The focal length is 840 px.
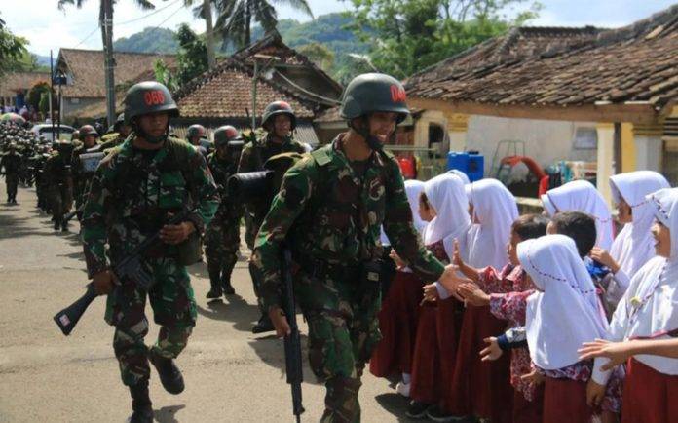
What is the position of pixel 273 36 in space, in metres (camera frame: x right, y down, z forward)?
(-2.83, -7.53, 36.00)

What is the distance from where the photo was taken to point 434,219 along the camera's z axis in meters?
5.26

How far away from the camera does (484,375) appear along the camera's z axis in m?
4.72

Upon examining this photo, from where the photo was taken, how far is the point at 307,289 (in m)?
3.95

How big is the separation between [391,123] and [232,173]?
5180mm

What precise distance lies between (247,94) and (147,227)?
2632 centimetres

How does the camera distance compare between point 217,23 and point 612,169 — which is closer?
point 612,169

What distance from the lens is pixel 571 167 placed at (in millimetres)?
16453

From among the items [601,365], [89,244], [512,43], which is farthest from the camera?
[512,43]

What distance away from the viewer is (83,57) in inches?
2440

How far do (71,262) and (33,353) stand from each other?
488 cm

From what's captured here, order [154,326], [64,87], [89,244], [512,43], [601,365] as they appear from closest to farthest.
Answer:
[601,365]
[89,244]
[154,326]
[512,43]
[64,87]

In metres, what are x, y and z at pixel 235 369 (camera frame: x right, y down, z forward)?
(-0.75, 1.15, 6.08)

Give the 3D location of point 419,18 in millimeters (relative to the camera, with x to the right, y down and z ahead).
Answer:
(4254, -10234, 44219)

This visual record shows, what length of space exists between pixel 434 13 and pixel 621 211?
41.5 metres

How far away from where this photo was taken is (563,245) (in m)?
3.71

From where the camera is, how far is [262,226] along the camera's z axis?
12.8ft

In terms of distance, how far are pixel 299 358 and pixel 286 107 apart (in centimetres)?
386

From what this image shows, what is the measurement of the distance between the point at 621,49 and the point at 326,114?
17.2 m

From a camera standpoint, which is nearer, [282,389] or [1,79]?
[282,389]

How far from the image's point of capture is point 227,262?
8.63 meters

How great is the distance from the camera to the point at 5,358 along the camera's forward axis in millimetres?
6246
